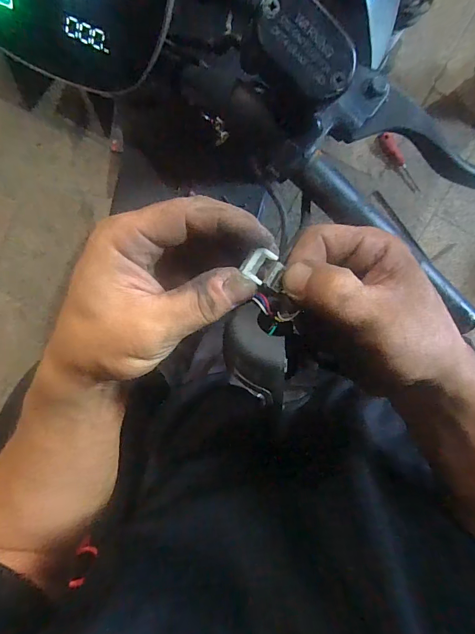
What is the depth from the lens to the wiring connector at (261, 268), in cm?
18.9
